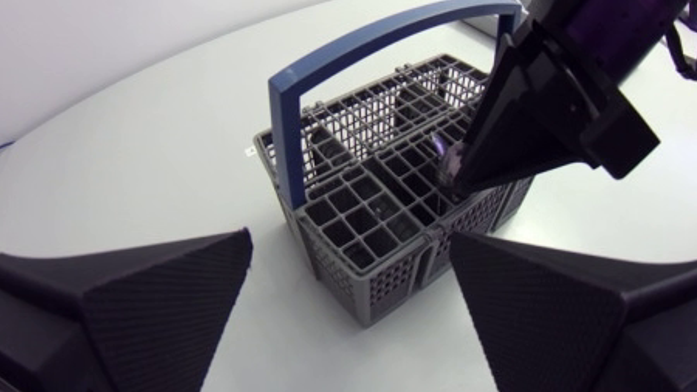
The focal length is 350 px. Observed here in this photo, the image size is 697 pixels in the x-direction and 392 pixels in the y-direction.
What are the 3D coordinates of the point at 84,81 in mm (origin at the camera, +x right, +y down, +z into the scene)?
(-545, -214, 543)

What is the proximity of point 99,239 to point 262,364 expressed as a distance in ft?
0.853

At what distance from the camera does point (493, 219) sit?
0.305 metres

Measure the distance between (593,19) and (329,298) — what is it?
289 mm

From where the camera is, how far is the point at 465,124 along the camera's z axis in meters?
0.275

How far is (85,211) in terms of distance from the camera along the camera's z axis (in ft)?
1.253

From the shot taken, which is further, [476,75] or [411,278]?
[476,75]

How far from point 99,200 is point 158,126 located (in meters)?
0.152

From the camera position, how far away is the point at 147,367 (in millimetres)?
56

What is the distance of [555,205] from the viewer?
35.3 centimetres

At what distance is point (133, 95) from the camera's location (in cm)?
54.2

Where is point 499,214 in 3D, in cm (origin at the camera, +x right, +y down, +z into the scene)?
(14.2, 2.0, 31.0)

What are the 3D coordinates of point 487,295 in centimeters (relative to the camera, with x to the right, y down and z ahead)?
(3.7, 2.8, 8.8)

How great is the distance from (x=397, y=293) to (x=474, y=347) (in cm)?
8.9

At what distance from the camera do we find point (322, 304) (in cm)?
30.9

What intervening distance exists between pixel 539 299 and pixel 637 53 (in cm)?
12.0

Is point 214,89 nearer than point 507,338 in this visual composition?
No

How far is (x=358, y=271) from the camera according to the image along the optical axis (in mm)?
201

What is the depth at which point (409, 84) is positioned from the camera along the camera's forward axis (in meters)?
0.309

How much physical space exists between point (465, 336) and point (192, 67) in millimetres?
613

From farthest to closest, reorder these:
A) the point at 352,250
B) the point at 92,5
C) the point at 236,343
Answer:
the point at 92,5
the point at 236,343
the point at 352,250

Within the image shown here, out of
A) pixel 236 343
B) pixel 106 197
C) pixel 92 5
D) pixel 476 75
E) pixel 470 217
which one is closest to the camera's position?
pixel 470 217
